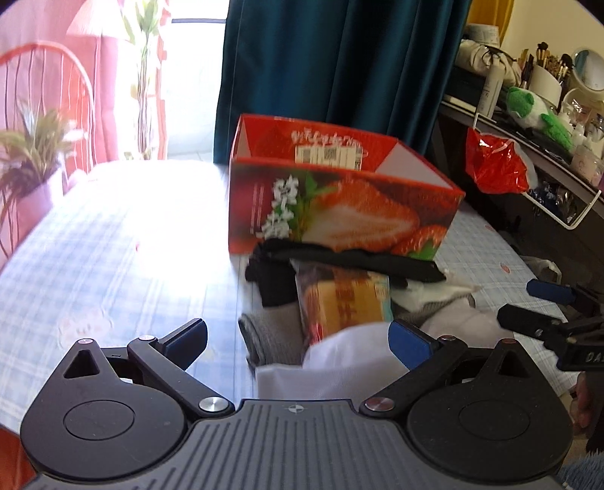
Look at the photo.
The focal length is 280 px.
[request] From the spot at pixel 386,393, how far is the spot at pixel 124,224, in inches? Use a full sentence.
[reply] A string stretched from the spot at pixel 386,393 to the spot at pixel 124,224 would measure 15.4 inches.
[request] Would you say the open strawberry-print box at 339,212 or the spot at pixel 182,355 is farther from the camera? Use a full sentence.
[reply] Between the spot at pixel 182,355 and the open strawberry-print box at 339,212, the one that lies farther from the camera is the open strawberry-print box at 339,212.
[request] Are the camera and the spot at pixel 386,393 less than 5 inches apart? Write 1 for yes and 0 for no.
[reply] 1
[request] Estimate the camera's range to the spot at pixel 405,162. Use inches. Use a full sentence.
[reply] The depth at the spot at pixel 405,162 is 17.2 inches.
